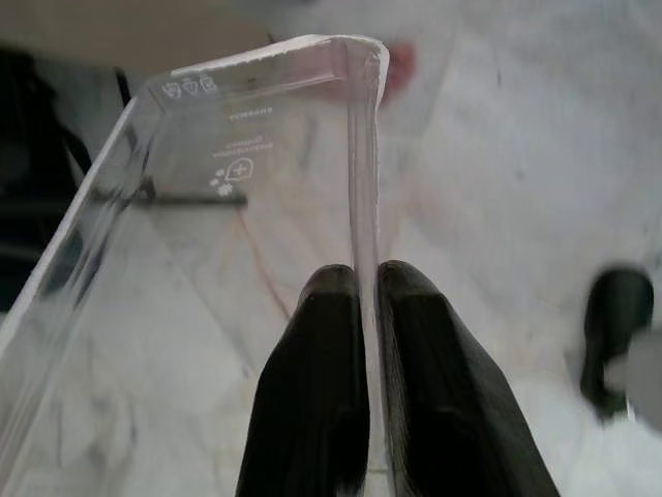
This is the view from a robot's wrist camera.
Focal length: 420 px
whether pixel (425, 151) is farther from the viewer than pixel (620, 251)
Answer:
Yes.
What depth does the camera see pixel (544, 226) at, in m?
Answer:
About 0.594 m from the camera.
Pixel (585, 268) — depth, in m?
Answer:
Maybe 0.575 m.
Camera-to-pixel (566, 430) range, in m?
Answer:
Looks like 0.579 m.
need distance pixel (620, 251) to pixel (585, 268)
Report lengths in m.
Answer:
I get 0.048 m.
